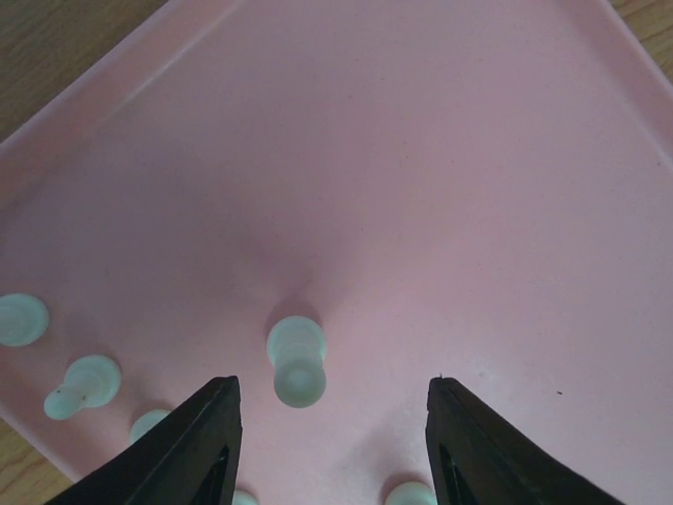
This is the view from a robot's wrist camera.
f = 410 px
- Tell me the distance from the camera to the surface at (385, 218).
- Roughly 13.7 cm.
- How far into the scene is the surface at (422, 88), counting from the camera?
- Roughly 13.7 cm.
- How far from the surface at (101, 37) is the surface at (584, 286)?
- Roughly 18.2 cm.
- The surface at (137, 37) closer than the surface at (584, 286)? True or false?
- True.
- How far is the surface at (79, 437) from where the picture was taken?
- Roughly 12.3 cm.
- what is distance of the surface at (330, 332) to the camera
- Roughly 13.7 cm.
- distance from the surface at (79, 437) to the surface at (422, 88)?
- Roughly 15.5 cm.
